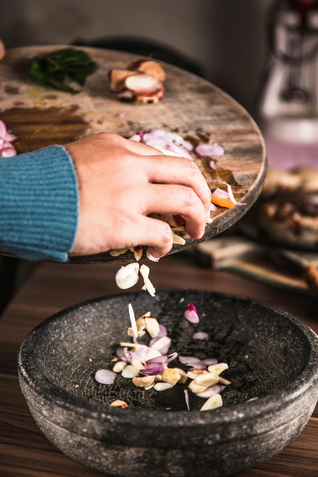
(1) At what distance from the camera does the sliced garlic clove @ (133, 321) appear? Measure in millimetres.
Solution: 564mm
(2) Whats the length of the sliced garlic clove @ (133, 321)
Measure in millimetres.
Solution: 27mm
